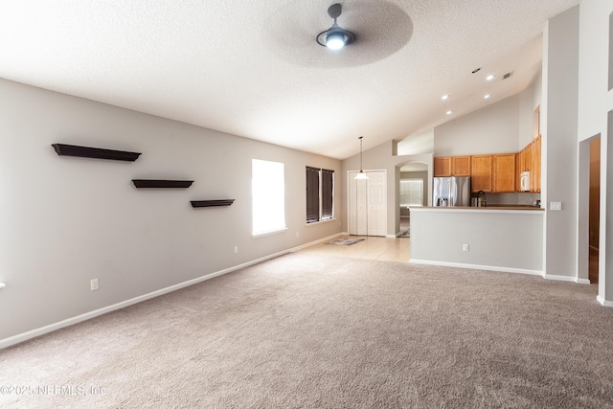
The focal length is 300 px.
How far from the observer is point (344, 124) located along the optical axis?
6133 millimetres

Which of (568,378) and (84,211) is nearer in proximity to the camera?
(568,378)

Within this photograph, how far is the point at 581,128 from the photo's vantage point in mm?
4086

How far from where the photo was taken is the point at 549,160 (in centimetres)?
440

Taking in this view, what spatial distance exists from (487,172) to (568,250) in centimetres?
372

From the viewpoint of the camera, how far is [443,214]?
5.38 meters

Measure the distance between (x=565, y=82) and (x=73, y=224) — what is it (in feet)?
21.1

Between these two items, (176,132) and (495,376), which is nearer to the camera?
(495,376)

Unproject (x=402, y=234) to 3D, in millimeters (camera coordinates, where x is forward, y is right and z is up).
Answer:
(9367, 2960, -913)

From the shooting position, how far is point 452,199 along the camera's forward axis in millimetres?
7816

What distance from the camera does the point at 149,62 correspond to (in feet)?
9.45

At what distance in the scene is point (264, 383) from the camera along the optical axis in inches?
82.7

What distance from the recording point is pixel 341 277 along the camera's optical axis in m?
4.75

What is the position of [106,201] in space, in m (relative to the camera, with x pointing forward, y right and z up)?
(3.41, -2.24, 0.03)

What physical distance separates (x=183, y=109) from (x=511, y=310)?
4549 mm

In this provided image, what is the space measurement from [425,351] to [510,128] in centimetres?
729

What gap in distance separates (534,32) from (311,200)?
5.25 m

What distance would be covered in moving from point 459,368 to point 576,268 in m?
3.42

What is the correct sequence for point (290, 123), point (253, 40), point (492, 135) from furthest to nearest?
point (492, 135) > point (290, 123) > point (253, 40)

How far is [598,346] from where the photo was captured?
2535 mm

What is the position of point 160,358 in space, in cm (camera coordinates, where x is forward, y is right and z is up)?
(244, -117, -123)

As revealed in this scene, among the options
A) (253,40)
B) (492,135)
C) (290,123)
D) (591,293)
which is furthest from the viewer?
(492,135)

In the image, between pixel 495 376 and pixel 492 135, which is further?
pixel 492 135
